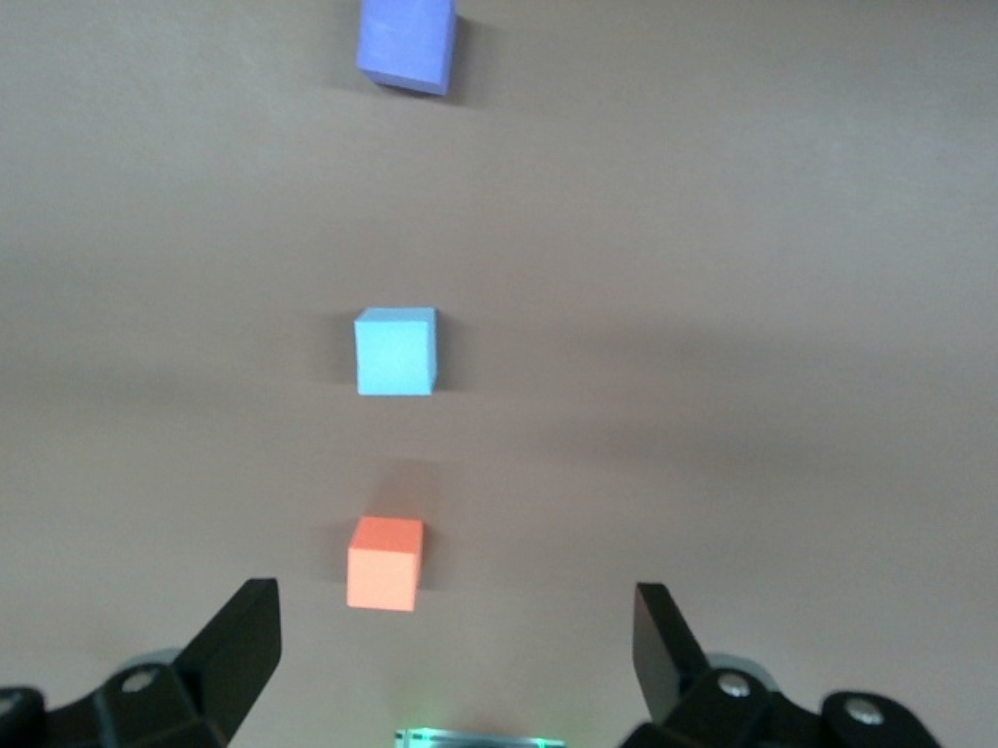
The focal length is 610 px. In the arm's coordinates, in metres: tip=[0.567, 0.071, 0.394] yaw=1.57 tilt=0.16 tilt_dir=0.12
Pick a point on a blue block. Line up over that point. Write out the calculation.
Blue block: at (407, 35)
Spot straight below the gripper: (477, 323)
Offset right in the picture ≈ -0.044 m
Offset up in the picture ≈ 0.220 m
Picture right, in the arm's axes = (cos(yaw), sin(yaw)) = (cos(1.57), sin(1.57)) = (0.001, 1.000)
Picture up, in the arm's axes = (-sin(yaw), cos(yaw)) = (-1.000, 0.001)
Move = offset right × picture right + offset up × picture up = -0.044 × (0.001, 1.000) + 0.220 × (-1.000, 0.001) = (-0.220, -0.044) m
Goal = tip + move = (0.567, 0.071) + (-0.220, -0.044) = (0.347, 0.027) m
Distance to move = √((-0.220)² + (-0.044)²) = 0.224 m
Already lined up (within 0.02 m)? 0.224 ≥ 0.02, so no
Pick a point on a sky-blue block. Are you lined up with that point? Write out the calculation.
Sky-blue block: at (396, 335)
Spot straight below the gripper: (477, 323)
Offset right in the picture ≈ -0.064 m
Offset up in the picture ≈ 0.003 m
Picture right, in the arm's axes = (cos(yaw), sin(yaw)) = (cos(1.57), sin(1.57)) = (0.001, 1.000)
Picture up, in the arm's axes = (-sin(yaw), cos(yaw)) = (-1.000, 0.001)
Move = offset right × picture right + offset up × picture up = -0.064 × (0.001, 1.000) + 0.003 × (-1.000, 0.001) = (-0.003, -0.064) m
Goal = tip + move = (0.567, 0.071) + (-0.003, -0.064) = (0.564, 0.007) m
Distance to move = √((-0.003)² + (-0.064)²) = 0.064 m
Lined up (within 0.02 m)? 0.064 ≥ 0.02, so no
